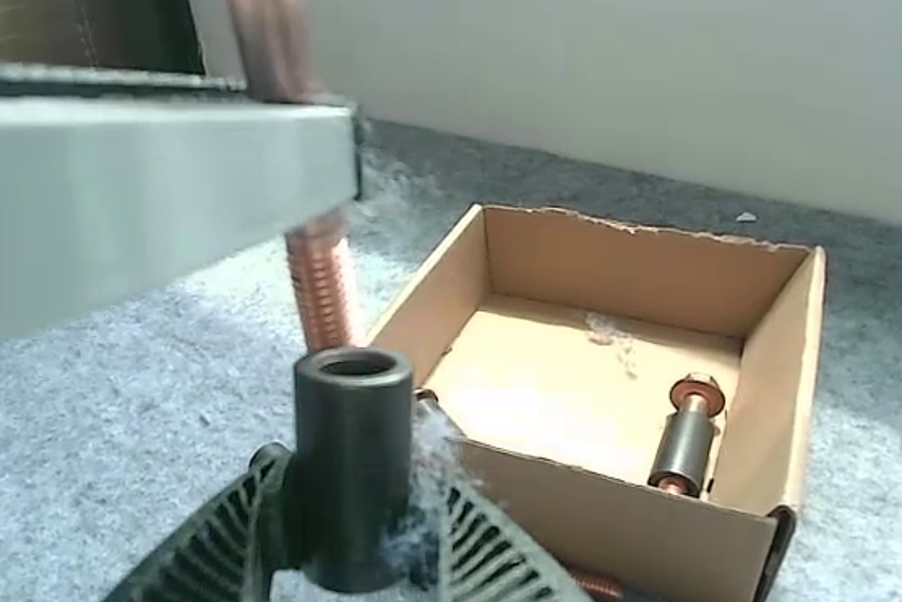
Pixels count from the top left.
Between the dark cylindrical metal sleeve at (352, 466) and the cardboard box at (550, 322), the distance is 10.5 inches.
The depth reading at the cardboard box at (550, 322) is 14.1 inches.
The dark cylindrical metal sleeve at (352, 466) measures 0.7 inches across.
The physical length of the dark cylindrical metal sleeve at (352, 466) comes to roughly 1.4 inches.
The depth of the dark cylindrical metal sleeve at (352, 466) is 4.2 inches.
